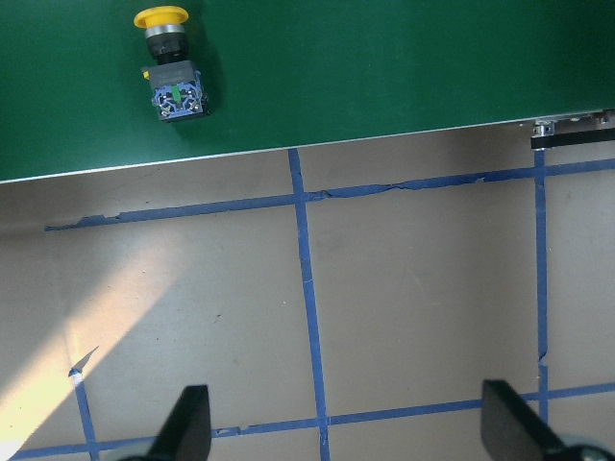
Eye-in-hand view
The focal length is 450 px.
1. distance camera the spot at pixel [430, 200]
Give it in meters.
0.437 meters
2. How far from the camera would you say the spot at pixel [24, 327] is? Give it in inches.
17.6 inches
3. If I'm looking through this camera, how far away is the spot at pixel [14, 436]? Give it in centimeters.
46.6 centimeters
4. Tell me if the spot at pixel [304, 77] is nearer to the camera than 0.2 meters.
nope
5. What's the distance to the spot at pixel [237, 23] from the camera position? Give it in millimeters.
340 millimeters
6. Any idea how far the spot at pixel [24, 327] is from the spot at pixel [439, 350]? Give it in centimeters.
42.2 centimeters
